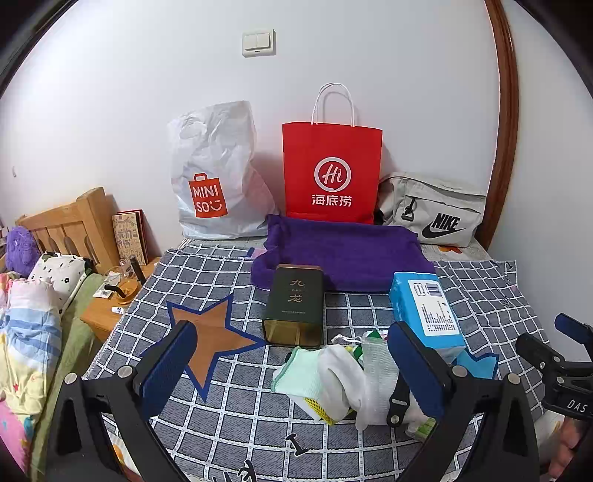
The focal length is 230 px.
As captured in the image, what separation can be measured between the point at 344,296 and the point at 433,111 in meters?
0.592

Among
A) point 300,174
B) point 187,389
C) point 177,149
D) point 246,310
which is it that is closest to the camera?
point 187,389

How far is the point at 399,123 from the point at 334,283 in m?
0.492

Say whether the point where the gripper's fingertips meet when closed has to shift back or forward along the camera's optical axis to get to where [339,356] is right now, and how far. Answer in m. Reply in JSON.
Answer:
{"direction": "forward", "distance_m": 0.091}

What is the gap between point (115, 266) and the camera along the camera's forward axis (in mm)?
728

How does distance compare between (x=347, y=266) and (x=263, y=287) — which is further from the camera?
(x=347, y=266)

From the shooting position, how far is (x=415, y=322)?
277 millimetres

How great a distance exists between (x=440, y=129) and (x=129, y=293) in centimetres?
96.0

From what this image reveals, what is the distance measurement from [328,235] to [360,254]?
9.6 centimetres

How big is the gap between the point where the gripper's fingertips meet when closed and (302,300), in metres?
0.183

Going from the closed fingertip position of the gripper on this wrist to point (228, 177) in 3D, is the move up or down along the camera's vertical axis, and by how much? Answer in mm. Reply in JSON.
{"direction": "up", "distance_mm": 198}

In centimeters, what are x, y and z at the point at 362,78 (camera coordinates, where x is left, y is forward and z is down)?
(-18.4, 44.6, -47.8)

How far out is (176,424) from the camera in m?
0.203

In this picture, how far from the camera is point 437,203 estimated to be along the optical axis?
0.493 metres

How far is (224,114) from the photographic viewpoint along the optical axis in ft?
1.188

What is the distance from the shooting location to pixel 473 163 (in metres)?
0.530

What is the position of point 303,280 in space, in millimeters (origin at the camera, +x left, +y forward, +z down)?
(-16, 346, 35)

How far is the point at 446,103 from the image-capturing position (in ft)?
1.457

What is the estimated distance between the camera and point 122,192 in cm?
67.1

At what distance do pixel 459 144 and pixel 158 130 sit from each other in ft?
3.127

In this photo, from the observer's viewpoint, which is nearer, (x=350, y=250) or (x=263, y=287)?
(x=263, y=287)

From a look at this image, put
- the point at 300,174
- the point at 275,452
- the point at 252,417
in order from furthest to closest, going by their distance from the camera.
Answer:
the point at 300,174 → the point at 252,417 → the point at 275,452

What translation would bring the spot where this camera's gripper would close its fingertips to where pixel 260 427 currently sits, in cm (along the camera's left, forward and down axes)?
(3.8, 8.6, 16.8)

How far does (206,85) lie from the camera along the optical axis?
18.59 inches

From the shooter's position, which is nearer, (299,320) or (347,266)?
(299,320)

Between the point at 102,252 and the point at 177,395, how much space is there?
79.8cm

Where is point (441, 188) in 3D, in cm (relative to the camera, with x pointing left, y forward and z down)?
(-39.1, 48.6, -18.3)
